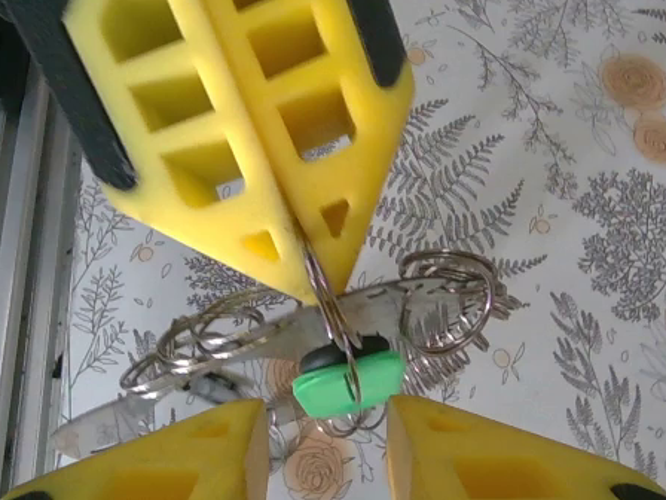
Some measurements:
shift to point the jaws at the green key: 0.001 meters to the left, 0.002 meters up
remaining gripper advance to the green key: 0.006 meters
